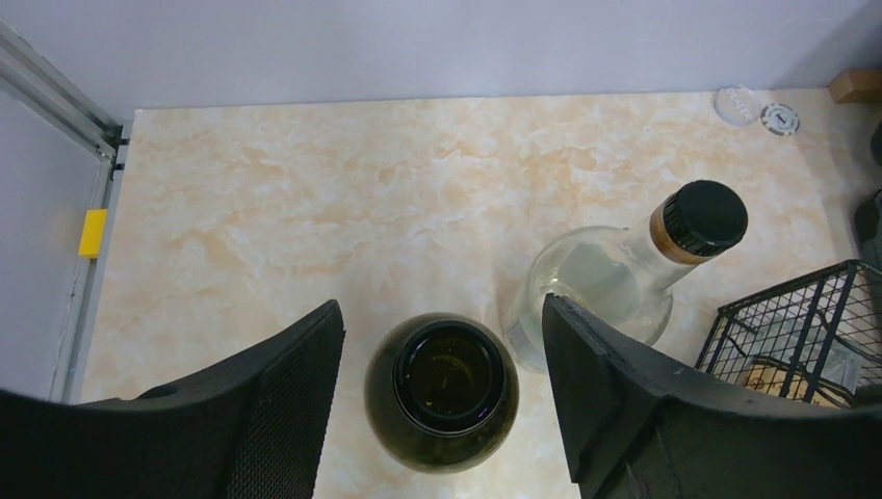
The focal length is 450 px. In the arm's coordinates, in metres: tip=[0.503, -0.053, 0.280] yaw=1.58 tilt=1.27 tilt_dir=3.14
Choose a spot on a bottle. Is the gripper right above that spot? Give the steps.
Bottle: at (611, 267)
Spot straight below the gripper: (439, 387)
Offset right in the picture: about 0.085 m
Offset up in the picture: about 0.041 m
Picture right, in the arm's axes = (cos(yaw), sin(yaw)) = (cos(1.58), sin(1.58)) = (-0.009, 1.000)
Picture up, in the arm's axes = (-sin(yaw), cos(yaw)) = (-1.000, -0.009)
Move = offset right * picture right + offset up * picture up = 0.085 * (-0.009, 1.000) + 0.041 * (-1.000, -0.009) = (-0.042, 0.085) m
New position = tip + move = (0.503, -0.053) + (-0.042, 0.085) = (0.461, 0.032) m
Distance to move = sqrt((-0.042)^2 + 0.085^2) = 0.095 m
Lined up (within 0.02 m)? 0.095 >= 0.02, so no
